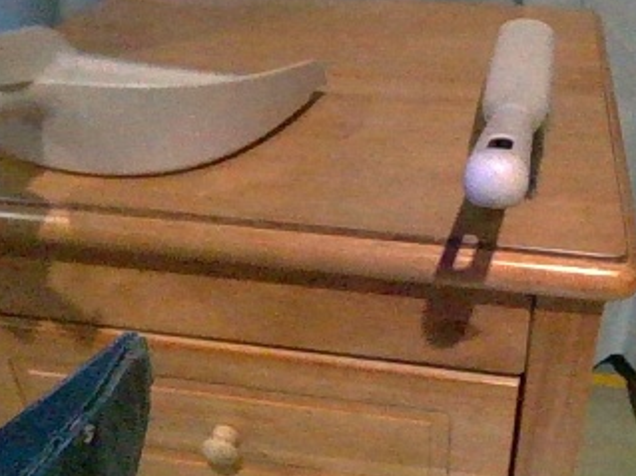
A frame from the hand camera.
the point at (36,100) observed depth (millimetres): 442
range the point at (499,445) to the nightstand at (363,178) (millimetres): 187
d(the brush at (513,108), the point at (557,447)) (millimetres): 212
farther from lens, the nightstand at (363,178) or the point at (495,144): nightstand at (363,178)
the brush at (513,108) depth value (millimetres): 400
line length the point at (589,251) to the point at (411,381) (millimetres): 138
